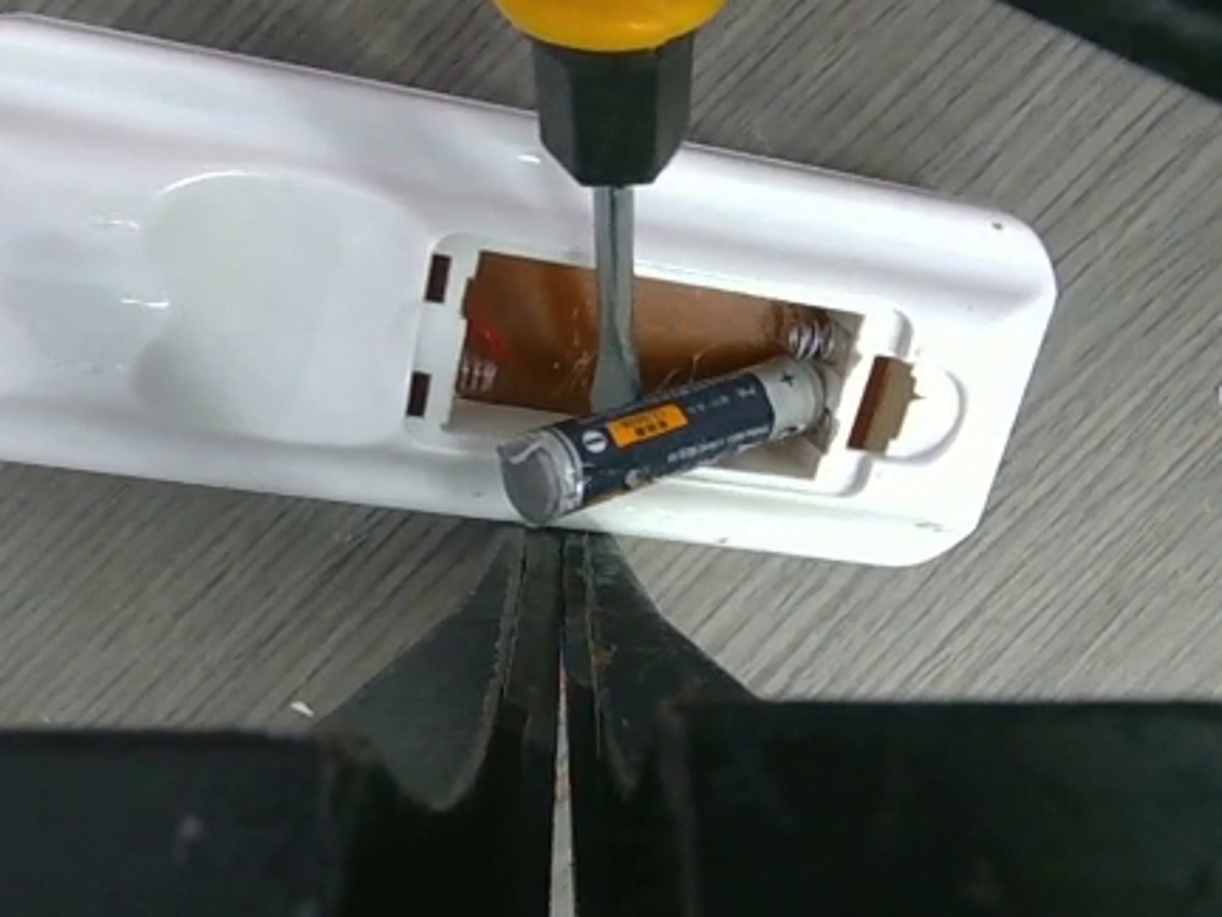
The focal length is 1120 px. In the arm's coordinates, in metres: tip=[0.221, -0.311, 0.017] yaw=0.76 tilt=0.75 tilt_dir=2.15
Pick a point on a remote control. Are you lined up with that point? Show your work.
Remote control: at (156, 292)
Where the gripper would land if lowered straight down: (553, 539)
Gap right in the picture ≈ -0.047 m
Gap up in the picture ≈ 0.035 m
Picture right, in the arm's axes = (cos(yaw), sin(yaw)) = (cos(0.76), sin(0.76)) = (0.725, 0.689)
Picture up, in the arm's axes = (-sin(yaw), cos(yaw)) = (-0.689, 0.725)
Move = gap right × picture right + gap up × picture up = -0.047 × (0.725, 0.689) + 0.035 × (-0.689, 0.725) = (-0.058, -0.007) m
New position = tip + move = (0.221, -0.311) + (-0.058, -0.007) = (0.163, -0.318) m
Length of the move = √((-0.058)² + (-0.007)²) = 0.058 m
Lined up (within 0.02 m)? 0.058 ≥ 0.02, so no
